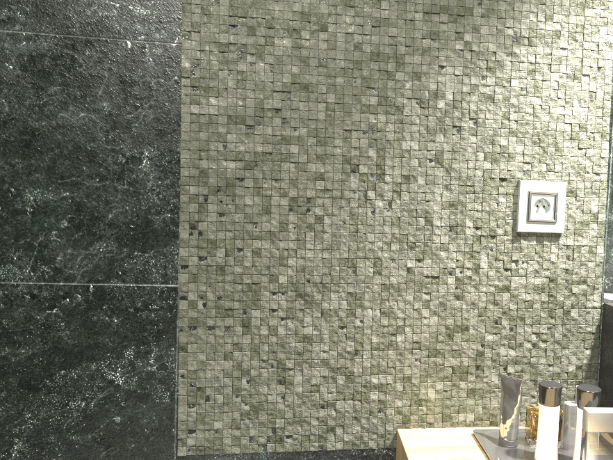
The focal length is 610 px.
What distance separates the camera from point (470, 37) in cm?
142

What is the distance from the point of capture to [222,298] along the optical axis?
1472 millimetres

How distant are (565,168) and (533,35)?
0.34 m

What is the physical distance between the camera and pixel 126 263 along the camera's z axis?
4.81 ft

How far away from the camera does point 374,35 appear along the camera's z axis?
1.42m

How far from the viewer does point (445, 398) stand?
4.89ft

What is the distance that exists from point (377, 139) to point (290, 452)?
0.78m

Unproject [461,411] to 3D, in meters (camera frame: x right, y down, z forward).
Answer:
(0.39, 0.46, 1.49)

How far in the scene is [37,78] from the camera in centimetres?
143

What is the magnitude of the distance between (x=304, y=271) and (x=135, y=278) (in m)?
0.38

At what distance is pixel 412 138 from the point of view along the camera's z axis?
56.7 inches

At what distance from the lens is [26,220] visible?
146 cm

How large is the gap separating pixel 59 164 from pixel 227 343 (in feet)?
1.80

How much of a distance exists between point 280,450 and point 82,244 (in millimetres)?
663

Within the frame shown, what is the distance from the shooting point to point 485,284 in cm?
147

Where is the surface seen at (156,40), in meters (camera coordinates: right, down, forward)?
(-0.33, -0.43, 1.43)

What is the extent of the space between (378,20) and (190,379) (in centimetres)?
95

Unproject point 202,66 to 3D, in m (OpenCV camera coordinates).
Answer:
(-0.23, -0.37, 1.43)
